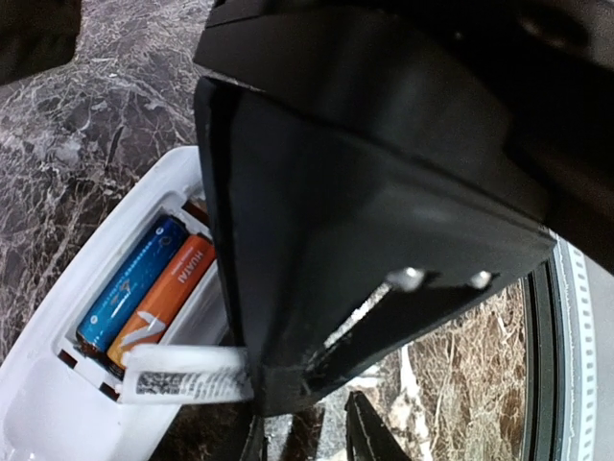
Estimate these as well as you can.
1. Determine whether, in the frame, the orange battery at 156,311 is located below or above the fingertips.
Above
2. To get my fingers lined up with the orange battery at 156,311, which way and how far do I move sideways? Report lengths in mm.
Left 40 millimetres
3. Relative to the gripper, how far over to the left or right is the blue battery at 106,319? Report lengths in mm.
Left 52 millimetres
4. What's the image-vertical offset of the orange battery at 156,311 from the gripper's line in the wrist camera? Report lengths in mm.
Up 35 millimetres
